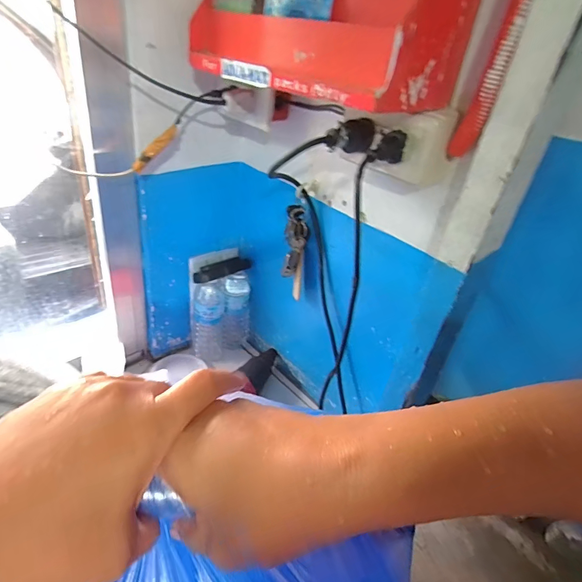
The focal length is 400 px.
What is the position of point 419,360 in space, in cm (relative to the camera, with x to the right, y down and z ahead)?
(16.7, 8.9, 52.6)

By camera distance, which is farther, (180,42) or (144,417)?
(180,42)

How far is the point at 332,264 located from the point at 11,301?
0.48 m

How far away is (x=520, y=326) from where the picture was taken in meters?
1.76

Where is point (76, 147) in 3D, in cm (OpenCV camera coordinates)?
(-28.9, -19.3, 51.5)

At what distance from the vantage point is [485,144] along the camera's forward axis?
38.4 centimetres

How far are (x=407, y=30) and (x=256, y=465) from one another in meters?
0.34

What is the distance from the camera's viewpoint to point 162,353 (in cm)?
80.7

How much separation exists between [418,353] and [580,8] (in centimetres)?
37.4

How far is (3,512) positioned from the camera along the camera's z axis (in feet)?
0.47

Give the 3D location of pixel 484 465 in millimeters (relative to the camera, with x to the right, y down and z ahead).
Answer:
(79, 72, 169)

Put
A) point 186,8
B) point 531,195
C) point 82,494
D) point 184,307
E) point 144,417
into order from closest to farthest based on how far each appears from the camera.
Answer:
point 82,494 → point 144,417 → point 186,8 → point 184,307 → point 531,195

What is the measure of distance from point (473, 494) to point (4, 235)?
0.61m

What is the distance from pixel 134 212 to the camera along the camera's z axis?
634 millimetres

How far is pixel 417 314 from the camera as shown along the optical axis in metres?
0.52

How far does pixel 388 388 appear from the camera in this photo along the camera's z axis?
0.60 metres

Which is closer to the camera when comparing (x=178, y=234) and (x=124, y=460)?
(x=124, y=460)

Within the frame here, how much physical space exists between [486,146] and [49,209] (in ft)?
1.82

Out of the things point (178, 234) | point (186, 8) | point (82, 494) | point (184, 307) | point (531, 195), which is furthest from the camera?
point (531, 195)

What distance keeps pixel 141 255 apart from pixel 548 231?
149.5cm

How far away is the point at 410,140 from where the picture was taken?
41.6 centimetres

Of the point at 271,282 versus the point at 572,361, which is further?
the point at 572,361

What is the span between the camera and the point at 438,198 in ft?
1.50
